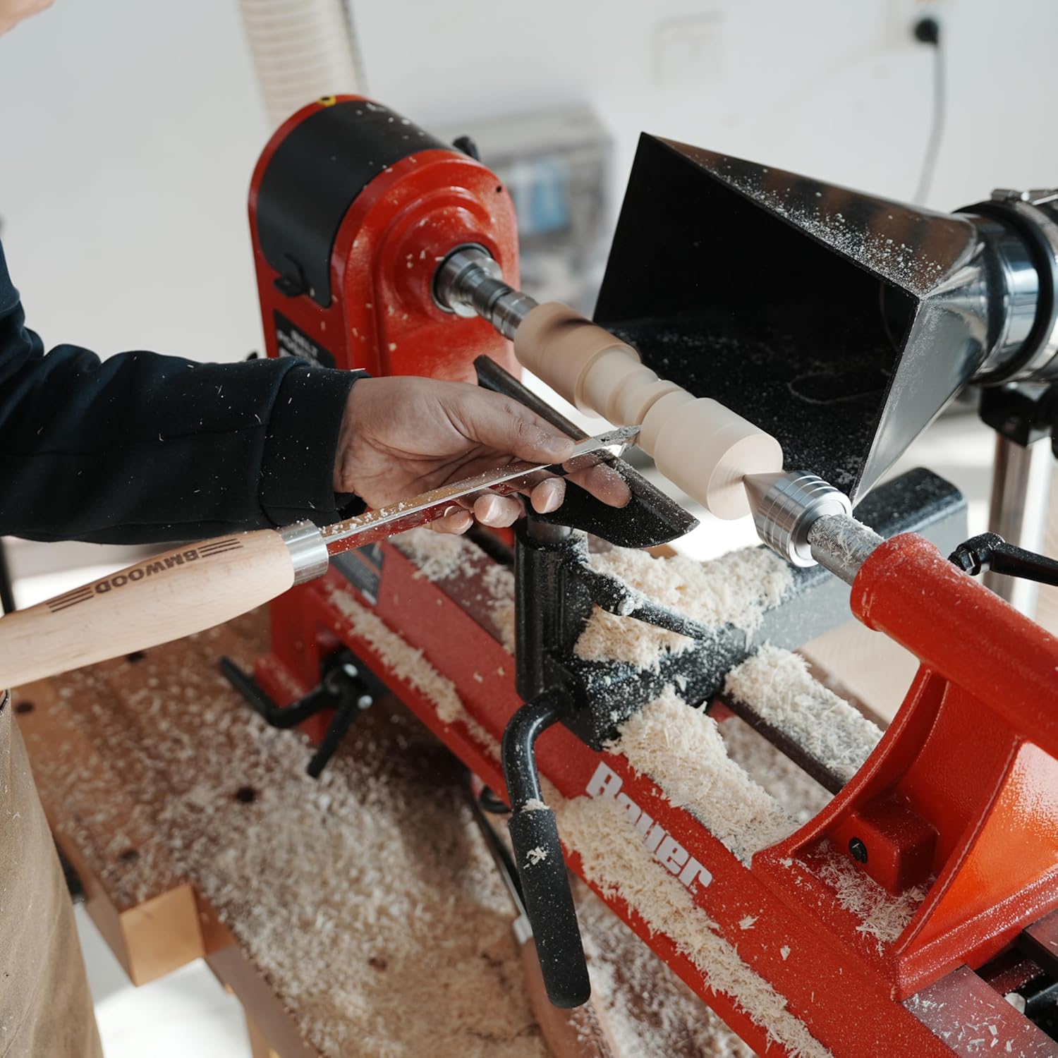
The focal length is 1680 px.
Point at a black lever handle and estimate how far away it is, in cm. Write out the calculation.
Pixel: (544, 856)
Endpoints: (525, 704), (563, 1005)
Apparent span = √((563 − 525)² + (1005 − 704)²) = 303 px
Real span ≈ 17.0 cm
Distance = focal length × real span ÷ apparent span = 1680 × 17.0 ÷ 303 = 94.3 cm
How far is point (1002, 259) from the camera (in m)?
1.017
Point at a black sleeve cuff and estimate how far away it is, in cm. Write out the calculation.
Pixel: (305, 448)
Endpoints: (296, 520), (315, 368)
Apparent span = √((315 − 296)² + (520 − 368)²) = 153 px
Real span ≈ 9.7 cm
Distance = focal length × real span ÷ apparent span = 1680 × 9.7 ÷ 153 = 106.5 cm
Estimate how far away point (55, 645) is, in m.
0.826
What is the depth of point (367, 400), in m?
1.064
